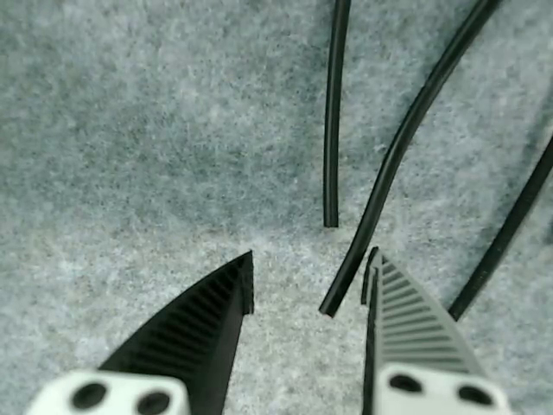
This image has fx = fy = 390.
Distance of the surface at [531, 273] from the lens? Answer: 138 millimetres from the camera.
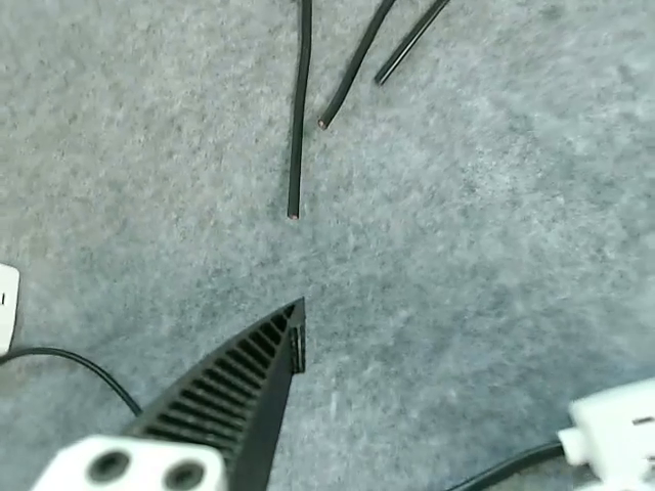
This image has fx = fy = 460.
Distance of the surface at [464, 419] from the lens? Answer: 183 millimetres from the camera.
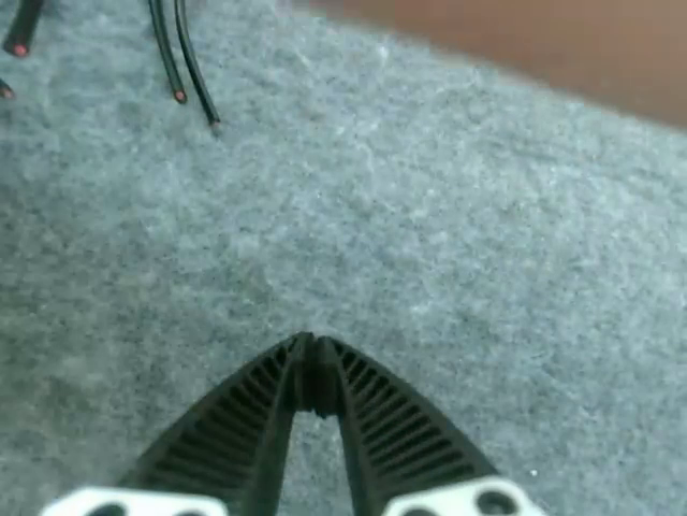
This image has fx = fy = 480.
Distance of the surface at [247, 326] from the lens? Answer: 146 millimetres from the camera.
